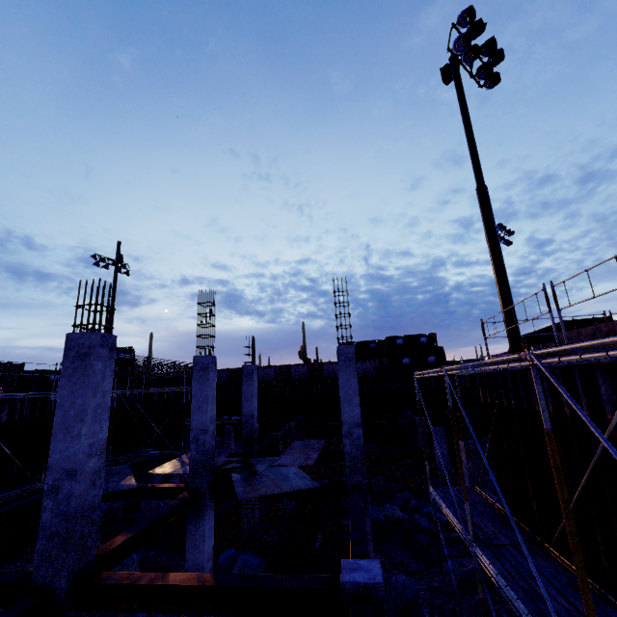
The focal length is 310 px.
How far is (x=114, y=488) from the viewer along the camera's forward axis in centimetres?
1009

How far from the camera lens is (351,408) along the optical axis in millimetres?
9695

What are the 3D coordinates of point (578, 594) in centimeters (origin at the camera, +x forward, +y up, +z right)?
(529, -490, 463)

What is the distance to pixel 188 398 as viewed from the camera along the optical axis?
29844mm

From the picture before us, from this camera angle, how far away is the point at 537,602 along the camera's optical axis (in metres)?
5.13

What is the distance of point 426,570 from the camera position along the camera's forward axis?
11.2 m

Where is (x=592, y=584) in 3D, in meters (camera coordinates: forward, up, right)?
(5.45, -4.88, 5.02)

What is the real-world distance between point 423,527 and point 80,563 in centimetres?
1371

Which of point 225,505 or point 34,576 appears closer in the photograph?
point 34,576

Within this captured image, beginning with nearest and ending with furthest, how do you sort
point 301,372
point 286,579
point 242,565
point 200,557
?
point 286,579 → point 200,557 → point 242,565 → point 301,372

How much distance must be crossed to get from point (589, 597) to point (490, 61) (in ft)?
48.4

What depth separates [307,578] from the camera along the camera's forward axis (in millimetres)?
4789

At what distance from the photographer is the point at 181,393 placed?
94.8 feet

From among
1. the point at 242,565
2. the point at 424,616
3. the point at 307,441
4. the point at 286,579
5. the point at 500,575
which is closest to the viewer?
the point at 286,579

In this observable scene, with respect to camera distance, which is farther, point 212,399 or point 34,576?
point 212,399

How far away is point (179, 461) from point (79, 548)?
29.4 feet

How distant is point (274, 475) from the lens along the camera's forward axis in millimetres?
10492

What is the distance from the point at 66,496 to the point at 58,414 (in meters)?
1.41

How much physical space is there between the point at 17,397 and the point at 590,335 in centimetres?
2171

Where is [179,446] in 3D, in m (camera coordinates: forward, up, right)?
(27.25, -12.22, -11.37)

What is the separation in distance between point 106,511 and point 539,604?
57.3 ft

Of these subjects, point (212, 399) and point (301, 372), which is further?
point (301, 372)

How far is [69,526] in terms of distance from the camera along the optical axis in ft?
16.8
